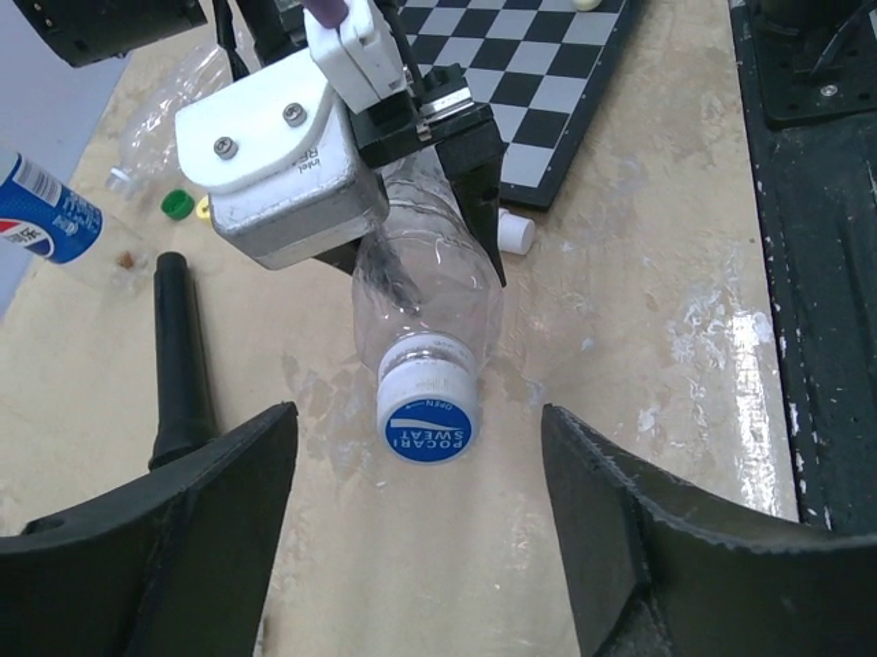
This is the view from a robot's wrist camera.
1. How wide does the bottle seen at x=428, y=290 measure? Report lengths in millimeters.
Approximately 53mm.
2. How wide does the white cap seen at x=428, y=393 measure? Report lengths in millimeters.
Approximately 29mm.
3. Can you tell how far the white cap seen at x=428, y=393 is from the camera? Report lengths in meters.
Approximately 0.150m.
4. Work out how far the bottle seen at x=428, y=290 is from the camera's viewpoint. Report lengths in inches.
Approximately 7.1in.
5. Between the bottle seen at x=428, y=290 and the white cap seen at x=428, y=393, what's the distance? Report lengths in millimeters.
Approximately 43mm.
